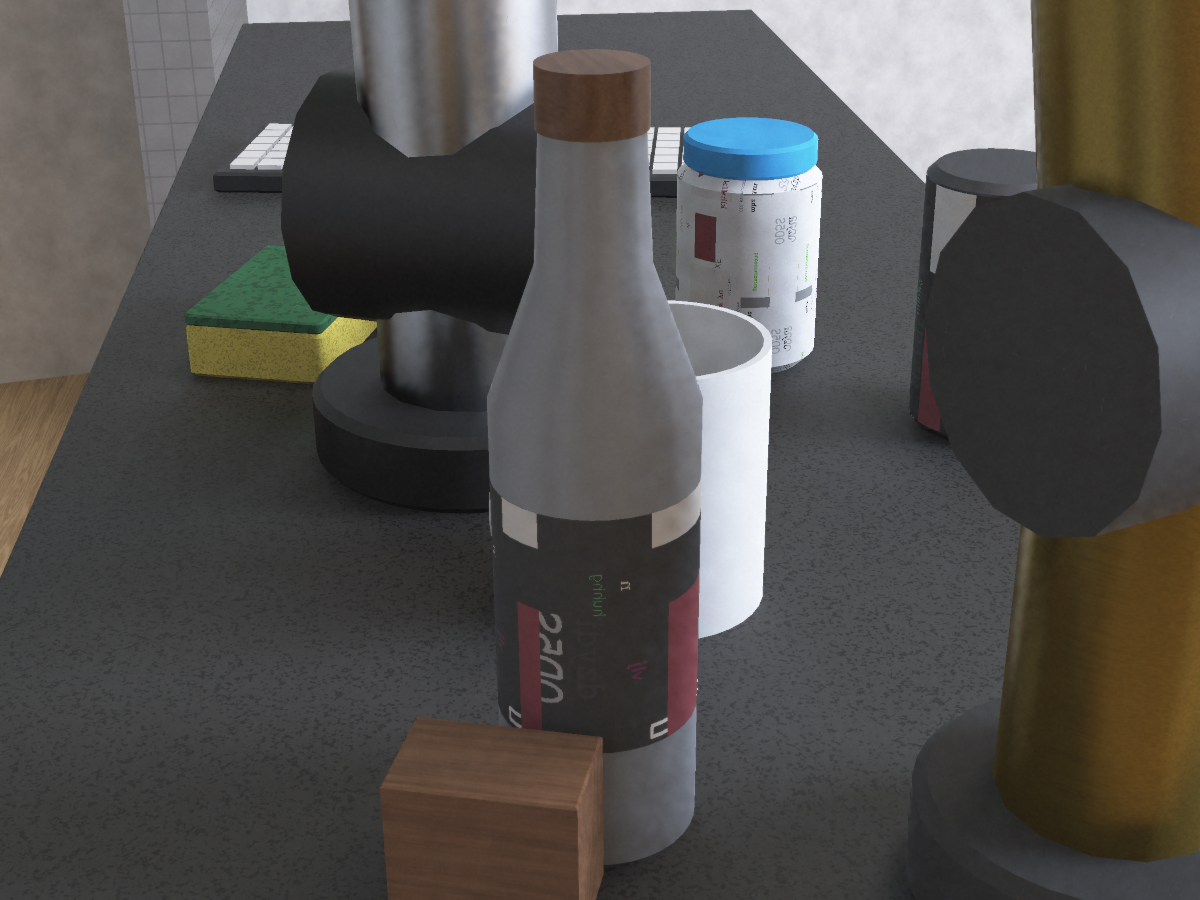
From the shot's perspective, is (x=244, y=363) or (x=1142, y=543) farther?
(x=244, y=363)

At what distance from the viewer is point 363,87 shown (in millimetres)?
678

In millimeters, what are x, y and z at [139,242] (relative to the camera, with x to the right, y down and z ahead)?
(-829, -374, 3040)

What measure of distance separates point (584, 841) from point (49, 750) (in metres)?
0.20

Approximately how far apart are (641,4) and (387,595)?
8.711 feet

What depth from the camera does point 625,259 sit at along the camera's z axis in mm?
438

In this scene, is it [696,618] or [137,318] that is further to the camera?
[137,318]

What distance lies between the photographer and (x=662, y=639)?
18.68 inches

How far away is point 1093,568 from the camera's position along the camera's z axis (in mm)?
418

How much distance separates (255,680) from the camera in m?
0.59

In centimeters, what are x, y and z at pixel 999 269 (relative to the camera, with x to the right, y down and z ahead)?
(9.5, -4.3, 40.2)

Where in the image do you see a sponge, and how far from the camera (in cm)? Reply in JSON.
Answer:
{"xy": [266, 327], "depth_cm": 82.4}

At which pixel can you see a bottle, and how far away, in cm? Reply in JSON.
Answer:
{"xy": [599, 464], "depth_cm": 44.5}

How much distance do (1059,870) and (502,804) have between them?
0.15 meters

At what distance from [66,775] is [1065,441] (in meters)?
0.34

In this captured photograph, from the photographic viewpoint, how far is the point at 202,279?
38.49 inches

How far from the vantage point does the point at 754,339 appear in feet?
2.03

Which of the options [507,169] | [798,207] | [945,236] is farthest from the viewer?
[798,207]

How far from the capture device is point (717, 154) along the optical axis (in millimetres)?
795
